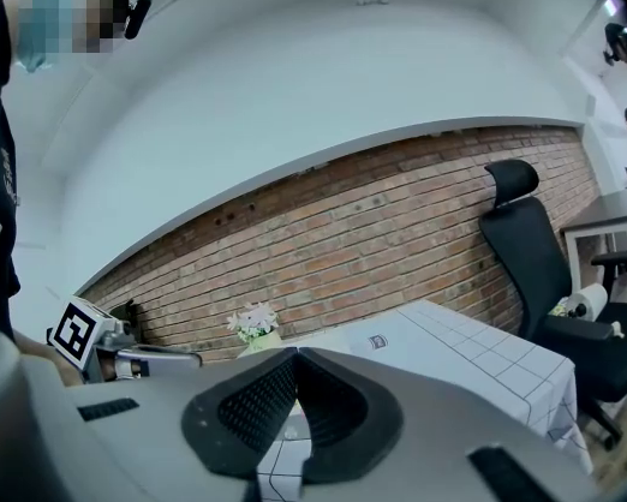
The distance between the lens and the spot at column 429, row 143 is 75.7 cm.
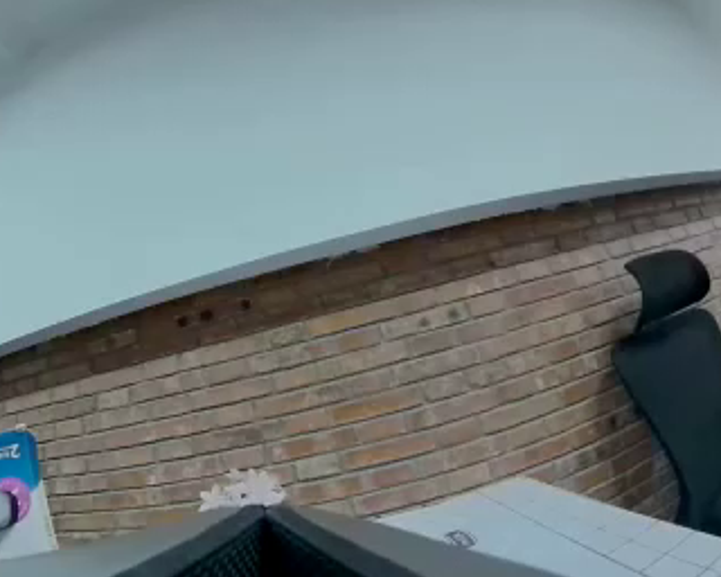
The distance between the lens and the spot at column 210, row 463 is 75.1 cm.
